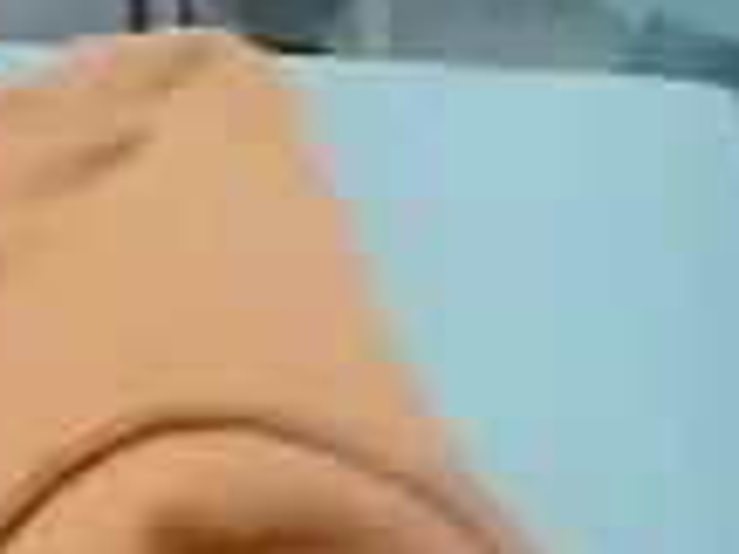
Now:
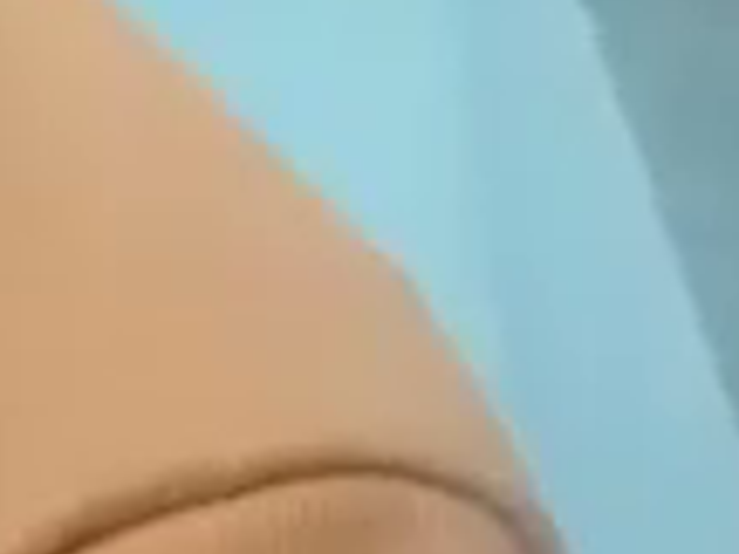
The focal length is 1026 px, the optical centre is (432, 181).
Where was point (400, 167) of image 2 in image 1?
[640, 496]
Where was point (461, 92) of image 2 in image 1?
[695, 422]
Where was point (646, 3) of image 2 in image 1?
out of view
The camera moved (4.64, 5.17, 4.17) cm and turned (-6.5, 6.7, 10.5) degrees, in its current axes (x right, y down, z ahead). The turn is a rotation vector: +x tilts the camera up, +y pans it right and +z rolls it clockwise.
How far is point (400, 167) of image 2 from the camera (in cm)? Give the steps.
Match in image 1: (640, 496)
Lens distortion: too large to triangulate
Depth by eye ≈ 25.7 cm
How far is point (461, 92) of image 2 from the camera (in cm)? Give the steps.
Match in image 1: (695, 422)
Lens distortion: too large to triangulate
Depth by eye ≈ 28.5 cm
